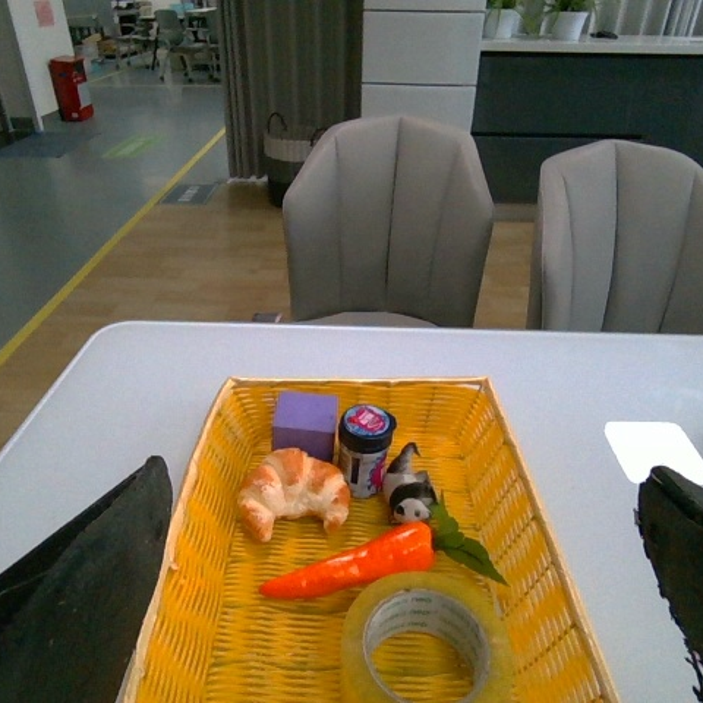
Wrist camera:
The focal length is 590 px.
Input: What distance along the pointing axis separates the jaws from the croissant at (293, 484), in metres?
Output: Looks like 0.299 m.
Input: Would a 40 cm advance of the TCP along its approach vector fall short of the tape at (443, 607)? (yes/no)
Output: No.
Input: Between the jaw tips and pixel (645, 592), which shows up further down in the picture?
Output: Pixel (645, 592) is further down in the picture.
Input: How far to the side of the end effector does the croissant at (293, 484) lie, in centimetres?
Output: Something like 5.3 cm left.
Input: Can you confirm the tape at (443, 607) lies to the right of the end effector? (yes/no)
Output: Yes.
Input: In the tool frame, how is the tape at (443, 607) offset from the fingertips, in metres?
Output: Move the gripper 0.059 m right, 0.281 m down and 0.186 m forward.
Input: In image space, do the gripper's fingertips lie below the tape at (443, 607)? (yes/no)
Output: No.
